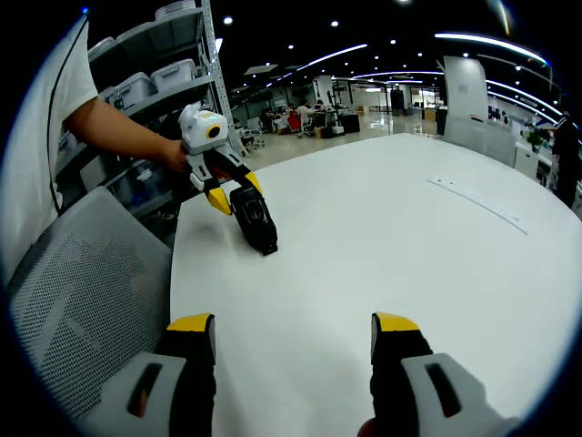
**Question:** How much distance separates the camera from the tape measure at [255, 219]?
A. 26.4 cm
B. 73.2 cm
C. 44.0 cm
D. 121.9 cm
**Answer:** A

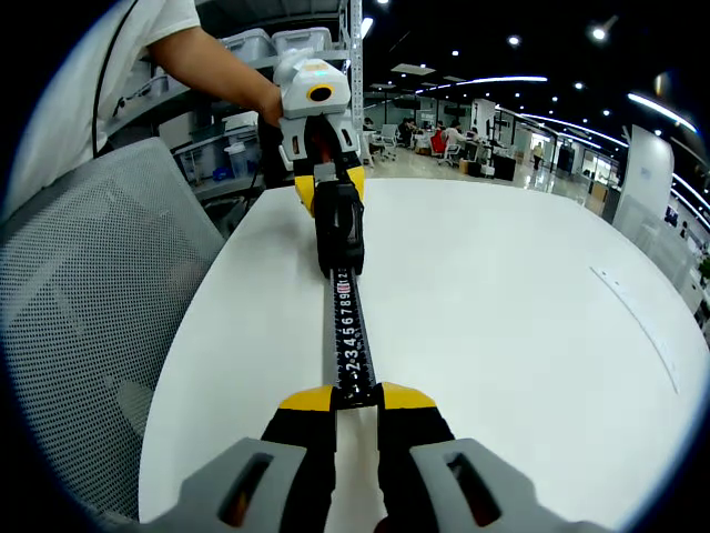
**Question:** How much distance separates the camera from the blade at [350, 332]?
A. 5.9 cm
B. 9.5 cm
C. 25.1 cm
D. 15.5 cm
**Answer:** D

